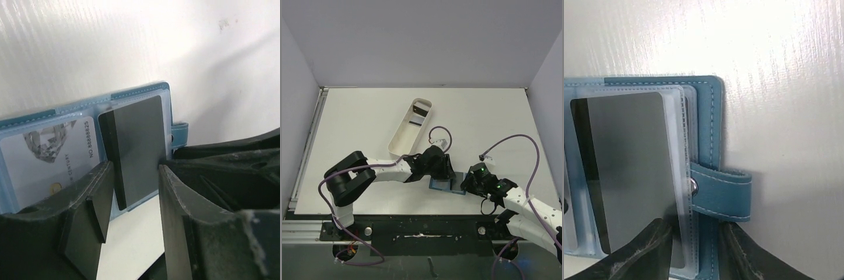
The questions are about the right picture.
<question>Would moving the gripper 7 centimetres in its pointing direction leave it still before the open card holder at (706, 117)?</question>
<answer>No.</answer>
